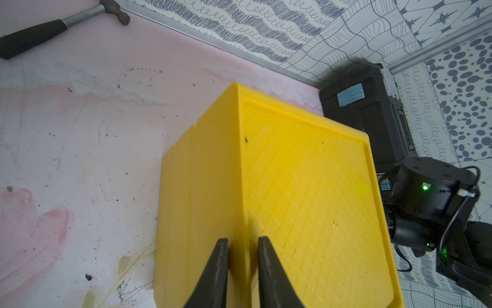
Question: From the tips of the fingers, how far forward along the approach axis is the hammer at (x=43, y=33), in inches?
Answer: 8.1

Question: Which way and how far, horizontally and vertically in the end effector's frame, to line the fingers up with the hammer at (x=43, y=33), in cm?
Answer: 26.3 left, then 11.6 up

